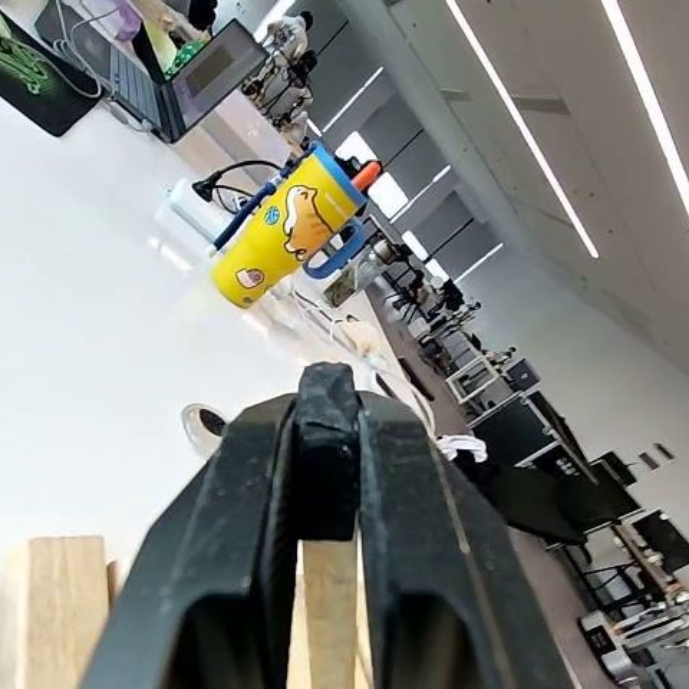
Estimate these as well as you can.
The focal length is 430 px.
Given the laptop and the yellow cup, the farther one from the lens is the laptop.
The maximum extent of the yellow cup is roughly 202 mm.
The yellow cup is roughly 81 mm across.
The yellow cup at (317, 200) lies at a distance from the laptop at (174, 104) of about 597 mm.
